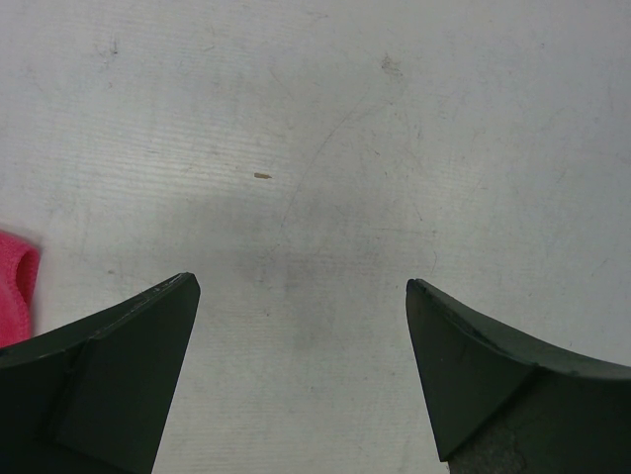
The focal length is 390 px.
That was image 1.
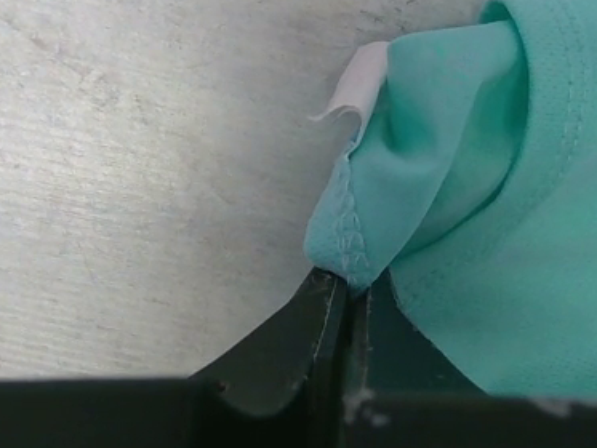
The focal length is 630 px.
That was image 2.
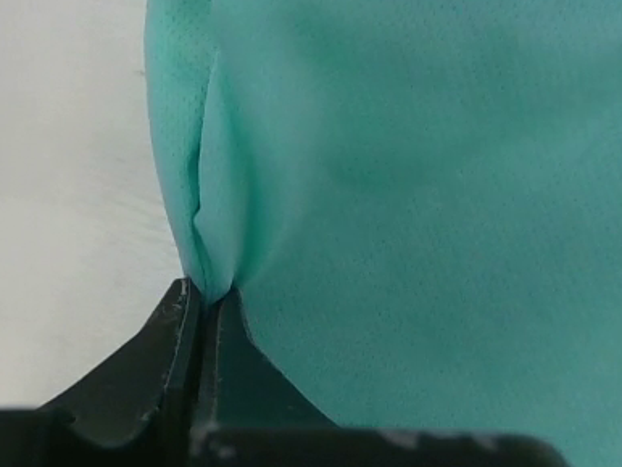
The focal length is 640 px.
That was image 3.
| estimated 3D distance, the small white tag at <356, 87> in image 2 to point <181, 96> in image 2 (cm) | 4.1 |
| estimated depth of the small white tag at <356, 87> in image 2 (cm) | 14.1 |
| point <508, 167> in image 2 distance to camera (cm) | 14.0 |
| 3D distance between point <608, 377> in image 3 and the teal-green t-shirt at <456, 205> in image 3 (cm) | 5.3 |
